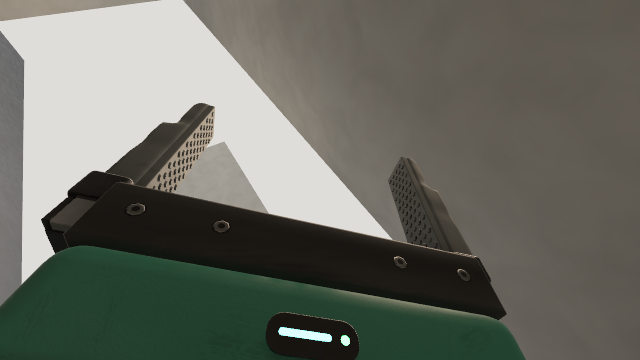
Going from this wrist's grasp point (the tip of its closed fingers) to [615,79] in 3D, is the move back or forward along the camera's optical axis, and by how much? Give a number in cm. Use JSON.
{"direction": "forward", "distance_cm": 71.8}

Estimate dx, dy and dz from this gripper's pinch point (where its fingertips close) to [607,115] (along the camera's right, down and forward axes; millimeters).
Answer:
(993, -201, 768)

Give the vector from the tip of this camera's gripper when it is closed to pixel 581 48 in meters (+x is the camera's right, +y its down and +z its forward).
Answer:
(0.893, -0.426, 0.756)

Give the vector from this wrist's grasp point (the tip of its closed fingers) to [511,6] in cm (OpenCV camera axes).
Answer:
(73.8, -64.2, 87.2)

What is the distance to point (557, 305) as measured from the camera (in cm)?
135.9

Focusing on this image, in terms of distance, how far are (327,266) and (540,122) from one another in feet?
4.578

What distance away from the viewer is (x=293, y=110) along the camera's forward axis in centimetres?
315.0

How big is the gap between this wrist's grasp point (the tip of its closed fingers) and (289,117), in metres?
3.281

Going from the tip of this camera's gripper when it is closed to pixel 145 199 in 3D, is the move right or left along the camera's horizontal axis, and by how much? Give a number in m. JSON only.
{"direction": "left", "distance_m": 0.038}

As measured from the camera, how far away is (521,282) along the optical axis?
1.482 metres

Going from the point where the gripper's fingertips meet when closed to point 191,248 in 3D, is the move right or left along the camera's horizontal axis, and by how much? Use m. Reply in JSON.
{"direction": "left", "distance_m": 0.023}

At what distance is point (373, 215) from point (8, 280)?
3.640 metres

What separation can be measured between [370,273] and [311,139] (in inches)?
118.78

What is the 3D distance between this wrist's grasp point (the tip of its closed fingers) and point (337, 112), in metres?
2.284

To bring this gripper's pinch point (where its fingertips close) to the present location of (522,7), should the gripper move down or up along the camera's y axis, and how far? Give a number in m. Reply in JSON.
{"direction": "up", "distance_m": 0.621}

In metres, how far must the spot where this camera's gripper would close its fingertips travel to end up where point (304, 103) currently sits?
2.792

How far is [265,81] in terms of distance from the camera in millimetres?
3539

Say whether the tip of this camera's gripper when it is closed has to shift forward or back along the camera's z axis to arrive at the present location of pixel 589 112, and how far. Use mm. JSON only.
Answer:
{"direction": "forward", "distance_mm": 804}

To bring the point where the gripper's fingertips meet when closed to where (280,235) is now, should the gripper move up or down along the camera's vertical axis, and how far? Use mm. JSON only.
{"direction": "down", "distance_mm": 35}

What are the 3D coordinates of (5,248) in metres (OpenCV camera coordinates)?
(-3.272, 0.713, 2.823)
